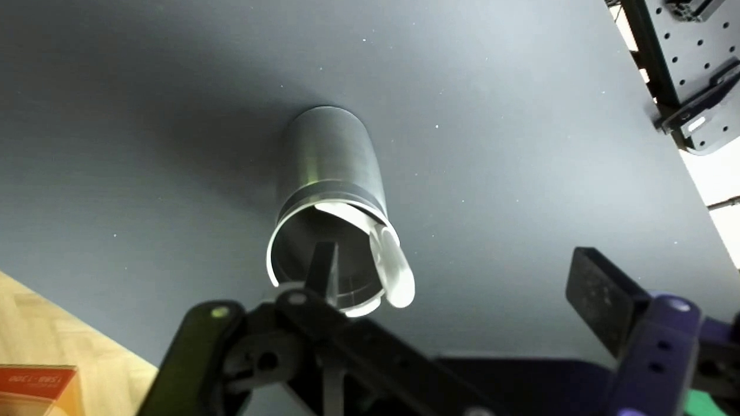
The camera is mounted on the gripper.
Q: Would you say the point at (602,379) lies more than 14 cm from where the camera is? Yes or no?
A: No
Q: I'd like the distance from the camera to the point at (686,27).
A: 46.8 cm
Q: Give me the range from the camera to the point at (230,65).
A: 43.4 cm
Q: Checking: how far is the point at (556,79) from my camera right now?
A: 47.8 cm
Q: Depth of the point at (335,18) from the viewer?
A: 42.6 cm
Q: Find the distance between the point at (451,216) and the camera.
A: 53.8 cm
